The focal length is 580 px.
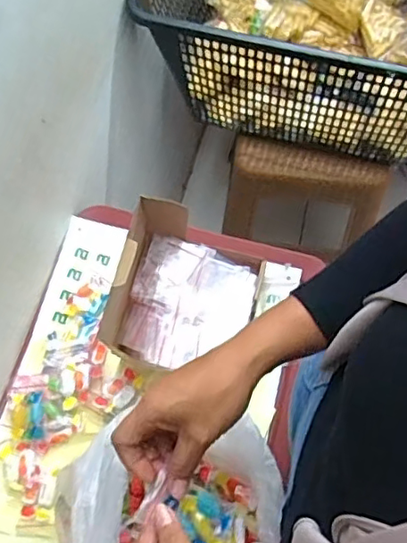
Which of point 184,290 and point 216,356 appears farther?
point 184,290

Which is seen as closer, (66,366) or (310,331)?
(310,331)

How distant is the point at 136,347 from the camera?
70.7 centimetres

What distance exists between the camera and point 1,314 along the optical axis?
0.671 m

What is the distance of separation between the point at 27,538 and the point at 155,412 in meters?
0.361

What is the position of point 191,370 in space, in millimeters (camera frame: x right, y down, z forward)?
(-8, 75, 456)

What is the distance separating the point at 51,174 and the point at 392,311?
49.2 cm

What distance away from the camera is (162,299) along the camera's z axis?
715mm

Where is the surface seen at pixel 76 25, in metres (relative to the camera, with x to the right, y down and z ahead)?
(-0.142, -0.277, 0.634)

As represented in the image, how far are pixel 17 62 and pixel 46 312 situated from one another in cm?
33.5

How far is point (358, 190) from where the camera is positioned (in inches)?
38.93

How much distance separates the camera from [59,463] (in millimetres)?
715

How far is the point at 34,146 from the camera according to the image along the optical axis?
634 millimetres

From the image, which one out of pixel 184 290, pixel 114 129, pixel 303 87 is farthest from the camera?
pixel 114 129

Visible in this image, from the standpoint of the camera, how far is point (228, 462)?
62.4 cm

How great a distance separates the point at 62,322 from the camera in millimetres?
763

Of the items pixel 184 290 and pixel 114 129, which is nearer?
pixel 184 290

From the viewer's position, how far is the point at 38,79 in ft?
1.966

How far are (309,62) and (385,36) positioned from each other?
0.321m

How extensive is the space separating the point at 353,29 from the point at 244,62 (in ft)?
1.026

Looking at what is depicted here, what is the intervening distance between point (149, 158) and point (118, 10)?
310mm

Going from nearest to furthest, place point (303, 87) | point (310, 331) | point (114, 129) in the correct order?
point (310, 331), point (303, 87), point (114, 129)

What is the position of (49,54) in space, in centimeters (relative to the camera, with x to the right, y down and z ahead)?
(-16.3, -23.1, 60.4)
